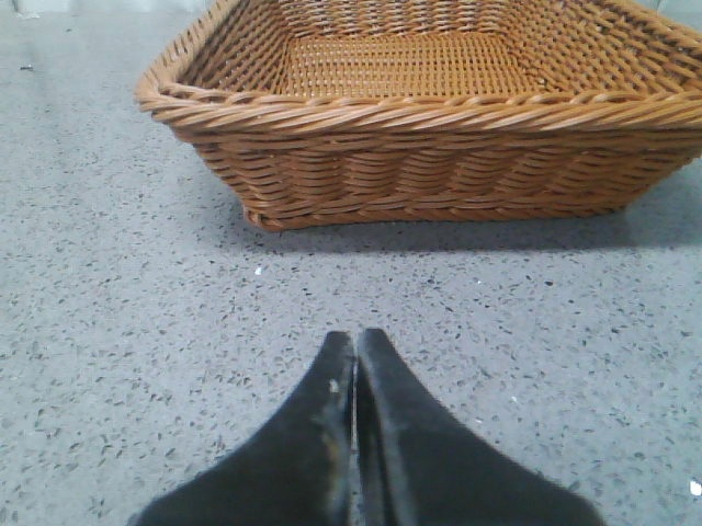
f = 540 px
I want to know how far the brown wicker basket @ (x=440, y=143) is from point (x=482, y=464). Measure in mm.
141 mm
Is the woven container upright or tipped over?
It is standing upright with its open top facing up.
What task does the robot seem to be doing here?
It may be about to put something in the basket or take hold of it, but no clear task is under way yet.
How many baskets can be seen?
One basket
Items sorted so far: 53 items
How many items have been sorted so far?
53 items
